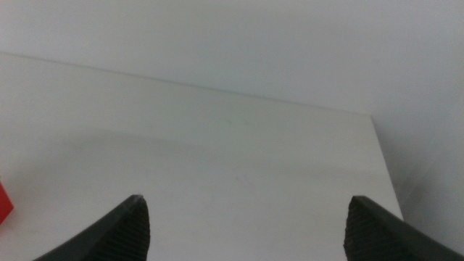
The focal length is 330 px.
In which lateral direction, left or right, does the red cube sit relative to the gripper? Tell me briefly. Hmm, left.
With 0.48 m more along my pointing direction, would I still be short of the red cube? Reply YES or NO. NO
